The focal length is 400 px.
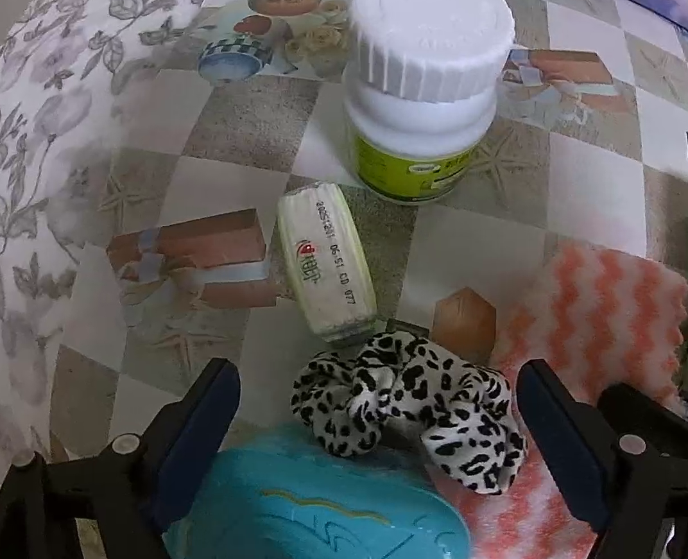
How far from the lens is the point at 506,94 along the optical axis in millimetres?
193

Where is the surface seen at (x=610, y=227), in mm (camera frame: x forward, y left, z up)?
(176, -143, 26)

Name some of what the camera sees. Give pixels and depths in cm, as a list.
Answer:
- turquoise plastic case [313,542]: 8.3 cm
- leopard-print scrunchie [409,401]: 11.5 cm
- green label [413,174]: 14.3 cm
- small packet [326,266]: 11.9 cm
- cloth [589,324]: 12.7 cm

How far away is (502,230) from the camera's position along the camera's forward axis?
7.10 inches

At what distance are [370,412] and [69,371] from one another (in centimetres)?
18.4

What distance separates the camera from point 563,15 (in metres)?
0.201

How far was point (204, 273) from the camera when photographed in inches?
7.39

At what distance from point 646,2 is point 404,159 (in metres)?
0.306

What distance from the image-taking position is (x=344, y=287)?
0.384 feet

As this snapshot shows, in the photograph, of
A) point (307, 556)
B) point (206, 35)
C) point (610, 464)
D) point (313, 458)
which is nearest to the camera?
point (610, 464)

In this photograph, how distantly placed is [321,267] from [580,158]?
16.5 cm

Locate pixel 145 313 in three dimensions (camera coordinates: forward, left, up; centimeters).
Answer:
(18.7, 10.4, -1.9)

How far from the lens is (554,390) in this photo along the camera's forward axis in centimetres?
8.8

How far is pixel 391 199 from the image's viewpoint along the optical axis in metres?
0.174

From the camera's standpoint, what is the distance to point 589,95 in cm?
18.9

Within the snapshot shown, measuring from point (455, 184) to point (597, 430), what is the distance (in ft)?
0.418

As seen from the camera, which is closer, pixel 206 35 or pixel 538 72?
pixel 538 72
